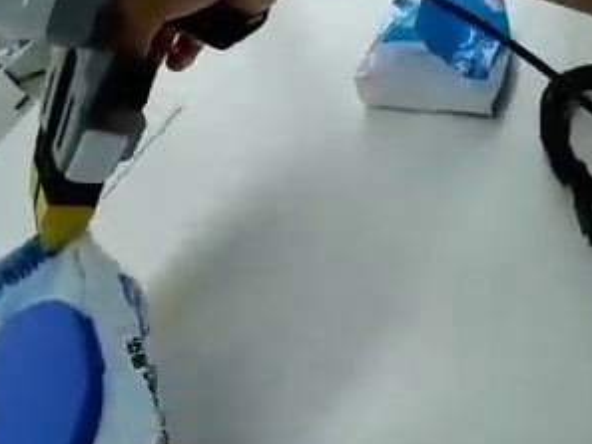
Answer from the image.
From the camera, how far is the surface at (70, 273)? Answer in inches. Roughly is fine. 7
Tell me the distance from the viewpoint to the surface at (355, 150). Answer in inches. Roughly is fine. 11
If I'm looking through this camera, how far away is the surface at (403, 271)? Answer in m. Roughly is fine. 0.21
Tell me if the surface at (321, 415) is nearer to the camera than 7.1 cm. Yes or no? No
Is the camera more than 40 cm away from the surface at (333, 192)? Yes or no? No
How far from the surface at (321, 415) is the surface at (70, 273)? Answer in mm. 138
